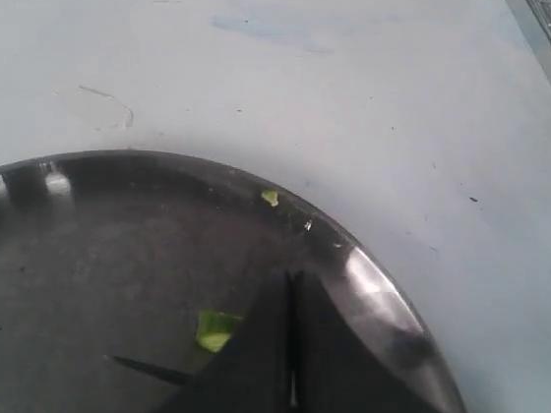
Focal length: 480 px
Of the surface at <7, 189> and the surface at <391, 202>, which sits deeper in the scene? the surface at <391, 202>
Could you work out the distance between the surface at <527, 244> and the surface at <7, 189>, in cm? 26.1 cm
I want to know how far the surface at <98, 114> is from the camera. Answer in cm. 24.8 cm
How much distance separates the camera from the surface at <527, 244>, in cm? 27.3 cm
How far apart are the surface at <315, 131> and the surface at <217, 403> in real space, point to point, in cm? 22.1 cm
